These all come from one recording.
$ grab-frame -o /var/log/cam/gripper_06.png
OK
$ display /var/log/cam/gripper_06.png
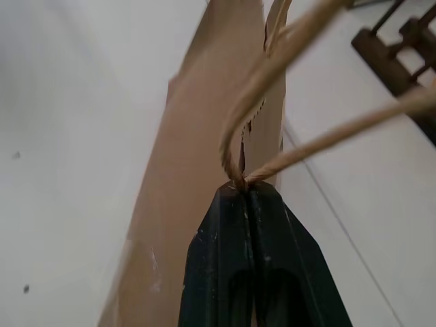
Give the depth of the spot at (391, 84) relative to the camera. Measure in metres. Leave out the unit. 0.333
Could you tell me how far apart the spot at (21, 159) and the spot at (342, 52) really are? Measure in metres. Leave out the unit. 0.383
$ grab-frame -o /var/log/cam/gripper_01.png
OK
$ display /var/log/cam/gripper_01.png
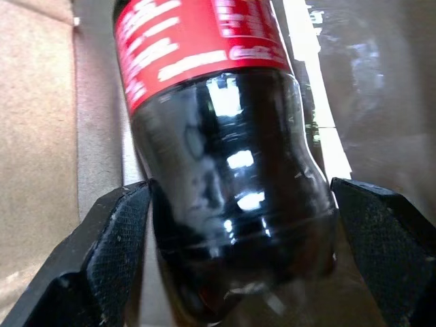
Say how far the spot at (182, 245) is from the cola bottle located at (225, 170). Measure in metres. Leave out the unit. 0.028
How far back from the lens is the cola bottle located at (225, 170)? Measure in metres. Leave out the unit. 0.081
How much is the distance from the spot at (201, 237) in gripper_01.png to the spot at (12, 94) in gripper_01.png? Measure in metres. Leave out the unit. 0.093
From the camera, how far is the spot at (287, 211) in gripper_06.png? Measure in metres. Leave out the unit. 0.073
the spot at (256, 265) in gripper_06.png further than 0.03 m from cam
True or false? True.
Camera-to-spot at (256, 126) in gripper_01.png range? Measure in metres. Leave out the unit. 0.083
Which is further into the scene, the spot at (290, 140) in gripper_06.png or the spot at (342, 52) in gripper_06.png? spot at (342, 52) in gripper_06.png
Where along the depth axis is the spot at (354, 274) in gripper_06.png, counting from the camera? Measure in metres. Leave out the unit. 0.231
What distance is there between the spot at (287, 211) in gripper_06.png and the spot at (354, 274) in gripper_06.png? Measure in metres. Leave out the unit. 0.206
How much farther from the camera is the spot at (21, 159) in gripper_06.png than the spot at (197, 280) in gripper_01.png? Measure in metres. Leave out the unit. 0.117
